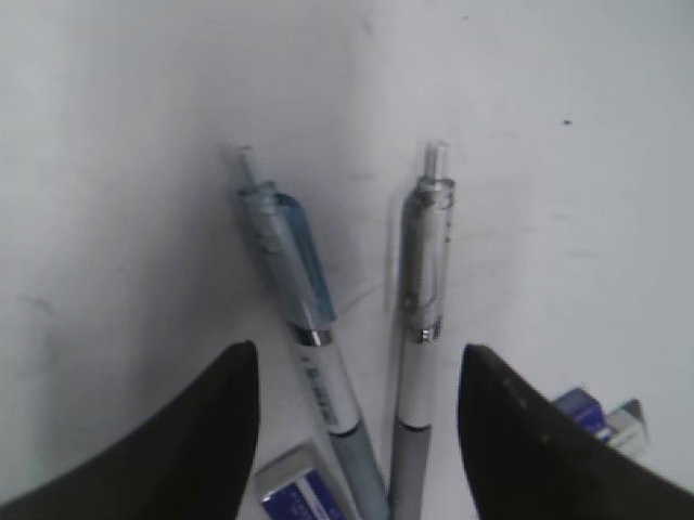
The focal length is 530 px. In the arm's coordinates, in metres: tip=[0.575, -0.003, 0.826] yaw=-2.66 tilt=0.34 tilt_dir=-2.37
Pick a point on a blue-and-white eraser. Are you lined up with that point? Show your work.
Blue-and-white eraser: at (295, 490)
Where the gripper would land: (312, 323)
Error right in the picture ~ -0.006 m
Error up in the picture ~ -0.055 m
Picture right, in the arm's axes = (cos(yaw), sin(yaw)) = (cos(-2.66), sin(-2.66)) = (-0.886, -0.463)
Picture up, in the arm's axes = (-sin(yaw), cos(yaw)) = (0.463, -0.886)
Move = error right * picture right + error up * picture up = -0.006 * (-0.886, -0.463) + (-0.055) * (0.463, -0.886) = (-0.020, 0.052) m
Goal = tip + move = (0.575, -0.003) + (-0.020, 0.052) = (0.555, 0.049) m
Distance to move = sqrt((-0.020)**2 + 0.052**2) = 0.056 m
Lined up (within 0.02 m)? 0.056 >= 0.02, so no
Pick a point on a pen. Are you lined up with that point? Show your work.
Pen: at (427, 210)
Where the gripper would land: (312, 323)
Error right in the picture ~ 0.037 m
Error up in the picture ~ 0.032 m
Picture right, in the arm's axes = (cos(yaw), sin(yaw)) = (cos(-2.66), sin(-2.66)) = (-0.886, -0.463)
Picture up, in the arm's axes = (-sin(yaw), cos(yaw)) = (0.463, -0.886)
Move = error right * picture right + error up * picture up = 0.037 * (-0.886, -0.463) + 0.032 * (0.463, -0.886) = (-0.018, -0.045) m
Goal = tip + move = (0.575, -0.003) + (-0.018, -0.045) = (0.557, -0.048) m
Distance to move = sqrt((-0.018)**2 + (-0.045)**2) = 0.048 m
Lined up (within 0.02 m)? 0.048 >= 0.02, so no
